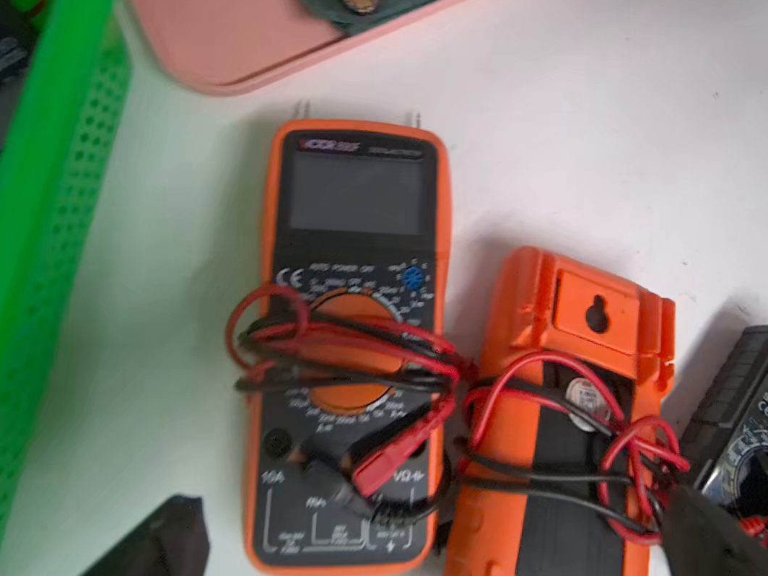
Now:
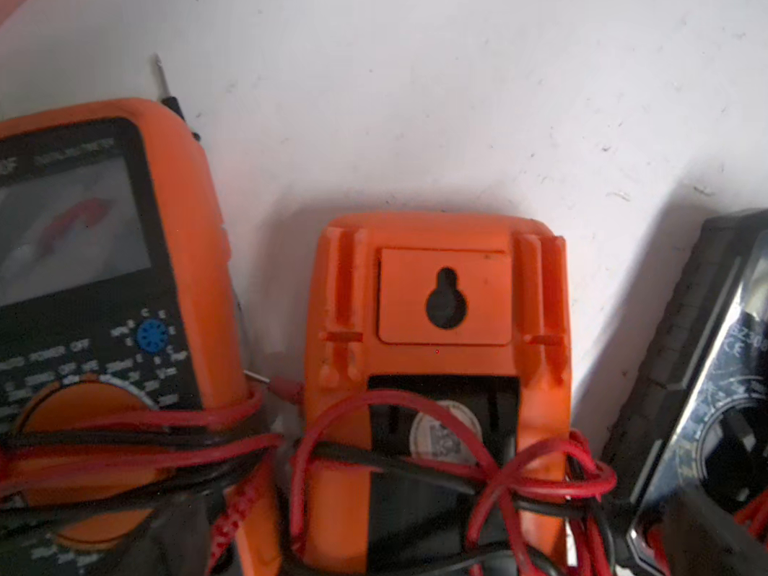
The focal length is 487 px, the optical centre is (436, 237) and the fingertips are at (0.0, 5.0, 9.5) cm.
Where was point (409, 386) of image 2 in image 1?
[573, 359]
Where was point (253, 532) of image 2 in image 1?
[441, 437]
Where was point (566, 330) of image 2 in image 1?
[670, 356]
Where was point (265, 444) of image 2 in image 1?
[458, 378]
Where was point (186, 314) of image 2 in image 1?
[438, 271]
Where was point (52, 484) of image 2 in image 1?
[328, 353]
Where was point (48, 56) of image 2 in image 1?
[344, 90]
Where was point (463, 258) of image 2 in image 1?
[610, 293]
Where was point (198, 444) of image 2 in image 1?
[427, 355]
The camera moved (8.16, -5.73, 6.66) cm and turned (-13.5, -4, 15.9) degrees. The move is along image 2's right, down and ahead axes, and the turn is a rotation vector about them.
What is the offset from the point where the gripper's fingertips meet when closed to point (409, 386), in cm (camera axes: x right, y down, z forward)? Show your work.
Same point in image 1: (573, 359)
Lens distortion: small
Corrected for the turn = (573, 359) rotated by (13.5, 4, -15.9) degrees = (620, 198)
Parallax in x = 620 - 409 = 211 px
Pixels from centre = 620 - 436 = 184 px
Depth = (focal length * move right - pixels from centre * move ahead) / parallax = (487 * 8.16 - 184 * 6.66) / 211 = (3973.92 - 1225.44) / 211 = 2748.48 / 211 = 13.0 cm
Right of the camera ~ -0.7 cm
Down from the camera ~ 3.7 cm
Offset = (right, down, depth) - fingertips = (-0.7, 3.7, 13.0) - (0.0, 5.0, 9.5) = (-0.7, -1.3, 3.5) cm
Would closing now pinch that exact spot? no
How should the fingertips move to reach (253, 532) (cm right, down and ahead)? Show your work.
Same point in image 1: (441, 437)
Lens distortion: small
Corrected for the turn = (441, 437) rotated by (13.5, 4, -15.9) degrees = (510, 302)
Parallax in x = 510 - 253 = 257 px
Pixels from centre = 510 - 436 = 74 px
Depth = (focal length * move right - pixels from centre * move ahead) / parallax = (487 * 8.16 - 74 * 6.66) / 257 = (3973.92 - 492.84) / 257 = 3481.08 / 257 = 13.5 cm
Right of the camera ~ -5.1 cm
Down from the camera ~ 7.7 cm
Offset = (right, down, depth) - fingertips = (-5.1, 7.7, 13.5) - (0.0, 5.0, 9.5) = (-5.1, 2.7, 4.0) cm
Would closing now pinch that exact spot? no
